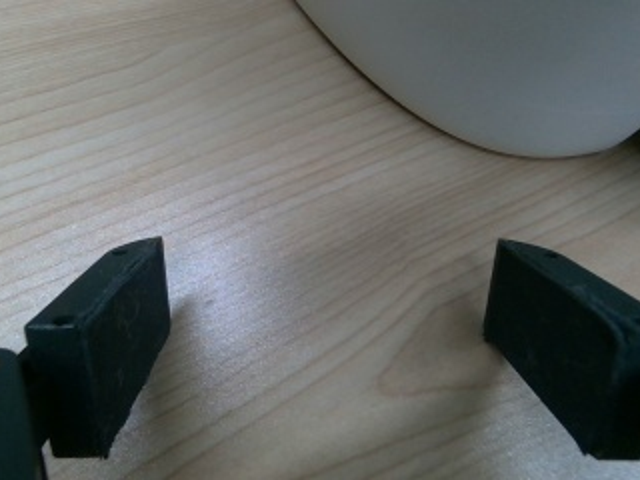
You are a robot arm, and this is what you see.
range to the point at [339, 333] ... 105 millimetres
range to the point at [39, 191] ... 116 millimetres
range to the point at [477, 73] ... 116 millimetres
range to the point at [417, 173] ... 131 millimetres
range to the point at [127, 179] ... 121 millimetres
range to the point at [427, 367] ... 103 millimetres
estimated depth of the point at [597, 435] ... 65 millimetres
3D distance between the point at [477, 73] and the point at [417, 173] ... 31 millimetres
